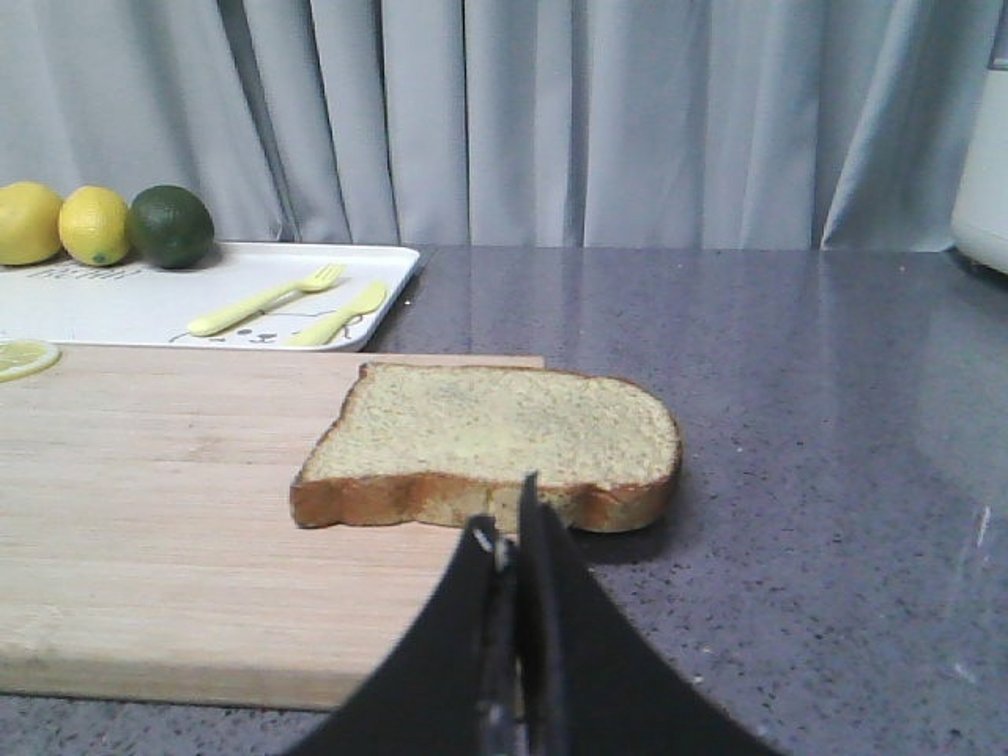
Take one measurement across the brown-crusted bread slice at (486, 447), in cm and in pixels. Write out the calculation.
Physical size ≈ 14.1 cm
Opposite edges: (315, 444), (680, 452)
Size in pixels = √((680 − 315)² + (452 − 444)²) = 365 px
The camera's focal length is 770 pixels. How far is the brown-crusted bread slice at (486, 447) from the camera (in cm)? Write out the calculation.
Depth = focal length × physical size / size in pixels = 770 × 14.1 / 365 = 29.7 cm
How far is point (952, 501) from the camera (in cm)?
32.5
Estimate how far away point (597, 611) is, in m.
0.08
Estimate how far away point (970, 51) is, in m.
0.66
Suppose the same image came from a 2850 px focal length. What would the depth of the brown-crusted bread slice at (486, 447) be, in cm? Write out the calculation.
Depth = focal length × physical size / size in pixels = 2850 × 14.1 / 365 = 110.1 cm
